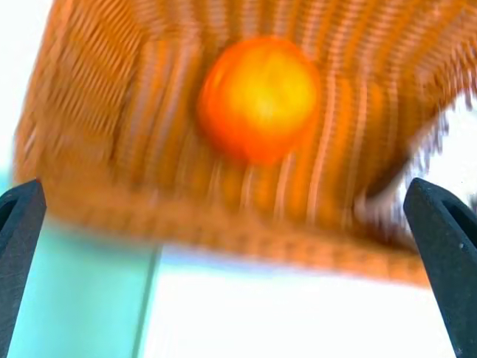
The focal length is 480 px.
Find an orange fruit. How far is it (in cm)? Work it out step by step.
Location: (258, 98)
Edge pixels: (214, 145), (303, 55)
Size in the image = √((303 − 214)² + (145 − 55)²) = 127 px
True size ≈ 7.8 cm
Depth = focal length × true size ÷ size in the image = 480 × 7.8 ÷ 127 = 29.5 cm
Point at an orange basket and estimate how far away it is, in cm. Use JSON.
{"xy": [419, 29], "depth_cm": 31.5}
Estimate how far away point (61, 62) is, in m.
0.277
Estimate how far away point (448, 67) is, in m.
0.328
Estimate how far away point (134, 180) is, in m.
0.334
